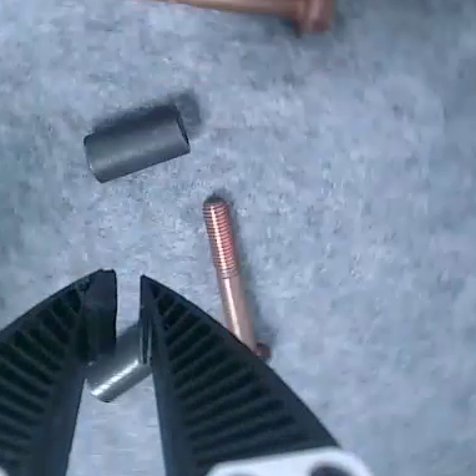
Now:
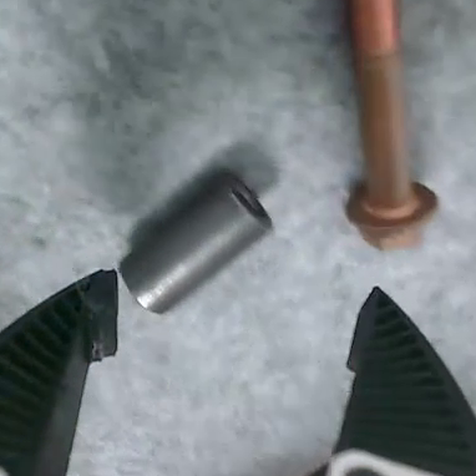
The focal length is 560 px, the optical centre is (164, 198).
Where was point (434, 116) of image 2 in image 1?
[275, 308]
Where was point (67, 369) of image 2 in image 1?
on the gripper
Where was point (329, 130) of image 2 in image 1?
[212, 307]
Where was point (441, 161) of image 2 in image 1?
[285, 336]
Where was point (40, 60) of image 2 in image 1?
[56, 251]
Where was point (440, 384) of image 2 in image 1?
on the gripper
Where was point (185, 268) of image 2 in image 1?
[117, 376]
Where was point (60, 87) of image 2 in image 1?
[64, 266]
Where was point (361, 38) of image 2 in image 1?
[218, 262]
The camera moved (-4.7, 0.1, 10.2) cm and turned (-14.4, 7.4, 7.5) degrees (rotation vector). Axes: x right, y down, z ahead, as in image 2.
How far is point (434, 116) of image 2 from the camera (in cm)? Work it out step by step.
Match in image 1: (275, 308)
Lens distortion: small
With the camera's turn undone = (275, 308) rotated by (14.4, -7.4, -7.5) degrees = (204, 155)
Shift in x = 204 - 434 = -230 px
Pixels from centre = 204 - 164 = 40 px
Depth = (focal length * move right - pixels from centre * move ahead) / shift = (560 * (-4.7) - 40 * 10.2) / (-230) = (-2632 - 408) / (-230) = -3040 / (-230) = 13.2 cm
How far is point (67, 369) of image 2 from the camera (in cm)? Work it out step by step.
Match in image 1: it moves with the camera, so can't triangulate
Estimated depth ~ 10.0 cm
